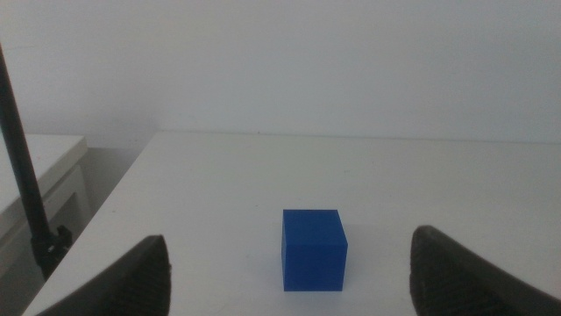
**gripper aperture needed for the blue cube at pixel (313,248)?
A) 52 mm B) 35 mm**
A

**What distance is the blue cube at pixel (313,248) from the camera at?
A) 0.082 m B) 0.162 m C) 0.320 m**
C

